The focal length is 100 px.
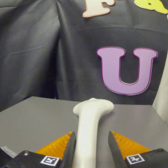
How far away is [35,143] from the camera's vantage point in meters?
0.145

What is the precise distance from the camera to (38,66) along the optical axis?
46.4 centimetres

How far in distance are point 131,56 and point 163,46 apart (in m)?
0.212

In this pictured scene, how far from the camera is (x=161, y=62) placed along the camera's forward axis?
1.356ft

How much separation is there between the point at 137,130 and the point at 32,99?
1.409 feet

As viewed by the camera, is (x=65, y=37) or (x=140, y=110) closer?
(x=140, y=110)

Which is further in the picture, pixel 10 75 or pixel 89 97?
pixel 89 97

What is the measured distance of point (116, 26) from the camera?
1.482ft

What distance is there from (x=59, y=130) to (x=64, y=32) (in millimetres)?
583

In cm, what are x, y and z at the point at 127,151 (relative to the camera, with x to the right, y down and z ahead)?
(4.3, 8.0, 7.4)

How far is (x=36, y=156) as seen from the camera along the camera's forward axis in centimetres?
6.1

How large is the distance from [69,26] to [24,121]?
605 mm

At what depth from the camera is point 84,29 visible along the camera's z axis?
1.680 feet

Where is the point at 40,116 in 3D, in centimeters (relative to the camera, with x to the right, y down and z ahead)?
(-12.9, 10.4, 26.0)

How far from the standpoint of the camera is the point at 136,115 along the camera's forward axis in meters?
0.237

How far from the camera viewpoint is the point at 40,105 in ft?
1.112

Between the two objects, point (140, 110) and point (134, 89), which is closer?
point (140, 110)
